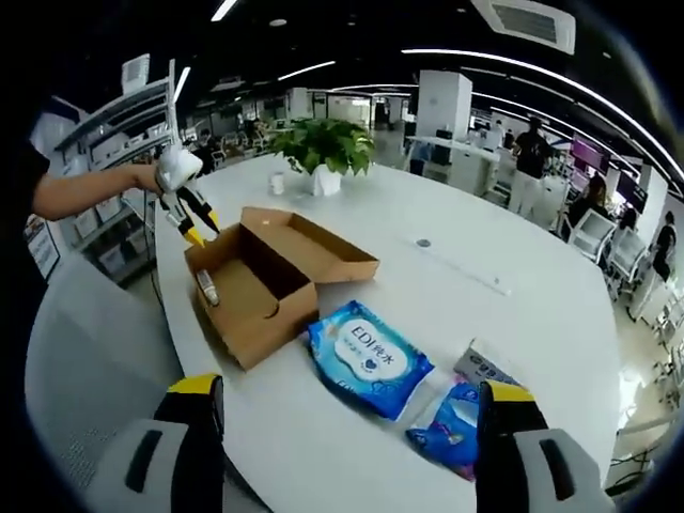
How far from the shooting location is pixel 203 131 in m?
4.030

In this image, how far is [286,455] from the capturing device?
8.20 inches

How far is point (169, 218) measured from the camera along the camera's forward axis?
11.64 inches

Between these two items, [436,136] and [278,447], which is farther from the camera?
[436,136]

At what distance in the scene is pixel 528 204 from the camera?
1.981 meters

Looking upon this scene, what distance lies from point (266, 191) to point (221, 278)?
0.566 meters

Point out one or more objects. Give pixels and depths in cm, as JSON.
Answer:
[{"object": "small carton", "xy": [487, 368], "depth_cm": 24.9}, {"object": "box", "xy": [267, 280], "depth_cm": 44.8}, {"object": "blue soft wipes pack", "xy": [369, 350], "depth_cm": 29.8}, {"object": "potted plant", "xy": [326, 150], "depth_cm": 66.2}, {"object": "cup", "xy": [278, 184], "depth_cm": 81.2}, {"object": "power strip", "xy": [470, 273], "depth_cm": 47.7}]

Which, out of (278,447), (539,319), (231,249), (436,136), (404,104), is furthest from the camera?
(404,104)

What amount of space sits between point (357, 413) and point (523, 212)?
2.903 meters

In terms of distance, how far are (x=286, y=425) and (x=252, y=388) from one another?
0.077m

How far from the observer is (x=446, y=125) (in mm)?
3929

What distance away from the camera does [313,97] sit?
504.2 cm

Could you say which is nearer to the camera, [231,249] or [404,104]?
[231,249]

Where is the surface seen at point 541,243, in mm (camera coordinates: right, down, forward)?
(704, -119, 612)

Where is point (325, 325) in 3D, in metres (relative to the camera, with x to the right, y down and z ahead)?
(-0.037, 0.073, 0.321)

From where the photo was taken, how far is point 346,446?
0.224 meters

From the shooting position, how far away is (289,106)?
5025mm

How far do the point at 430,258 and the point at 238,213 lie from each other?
650 millimetres
